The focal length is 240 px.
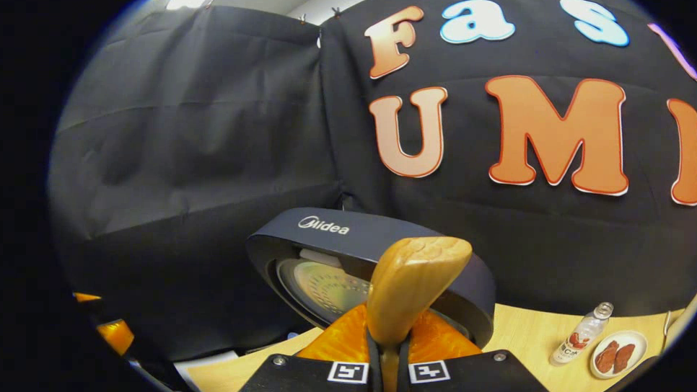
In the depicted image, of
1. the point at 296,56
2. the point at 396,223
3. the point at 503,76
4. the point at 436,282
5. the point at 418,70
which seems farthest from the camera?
the point at 296,56

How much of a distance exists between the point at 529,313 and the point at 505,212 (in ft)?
1.124

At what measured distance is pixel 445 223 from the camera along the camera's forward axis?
0.652 meters

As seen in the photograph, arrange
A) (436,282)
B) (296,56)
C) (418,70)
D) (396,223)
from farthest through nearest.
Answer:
(296,56)
(418,70)
(396,223)
(436,282)

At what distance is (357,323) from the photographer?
4.11 inches

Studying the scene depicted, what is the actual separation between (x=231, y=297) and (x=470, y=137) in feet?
3.942

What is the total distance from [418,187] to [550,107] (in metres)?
0.484

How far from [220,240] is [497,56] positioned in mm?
1124

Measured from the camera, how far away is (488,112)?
1.575 feet

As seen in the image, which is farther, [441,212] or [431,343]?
[441,212]

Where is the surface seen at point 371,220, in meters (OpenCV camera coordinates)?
(0.013, 0.016, 0.134)

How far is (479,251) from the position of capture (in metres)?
0.580

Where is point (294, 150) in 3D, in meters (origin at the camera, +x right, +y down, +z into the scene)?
(-0.210, -0.194, 0.860)

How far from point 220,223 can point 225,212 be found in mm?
49

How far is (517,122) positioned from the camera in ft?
1.406

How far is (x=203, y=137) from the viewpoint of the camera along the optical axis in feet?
2.288

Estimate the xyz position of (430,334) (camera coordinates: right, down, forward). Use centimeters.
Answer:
(3.6, 7.7, 8.8)

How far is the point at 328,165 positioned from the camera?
3.071 ft

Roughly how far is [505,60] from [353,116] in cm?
57.7

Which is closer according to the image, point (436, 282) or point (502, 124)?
point (436, 282)

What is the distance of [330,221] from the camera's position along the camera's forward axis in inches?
5.52

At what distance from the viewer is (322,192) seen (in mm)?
911

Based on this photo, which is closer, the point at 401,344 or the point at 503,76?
the point at 401,344
